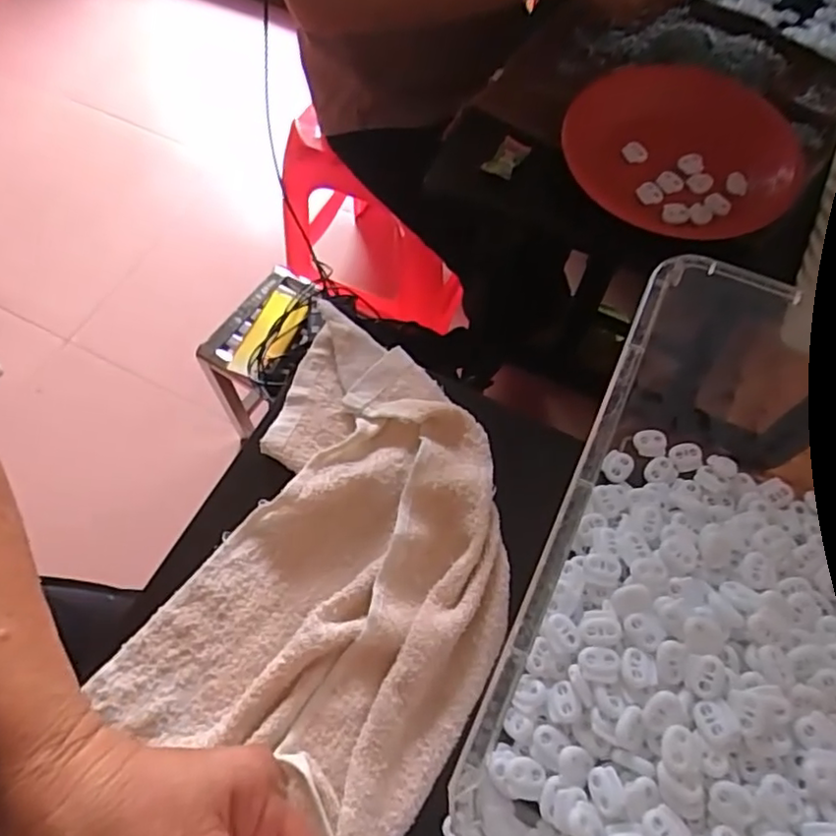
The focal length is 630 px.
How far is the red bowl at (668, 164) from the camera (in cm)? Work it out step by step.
Edge pixels: (562, 153), (802, 153)
Actual span ≈ 21.0 cm
Span in pixels = 802 - 562 = 240 px
Depth = focal length · actual span / span in pixels = 630 · 21.0 / 240 = 55.1 cm
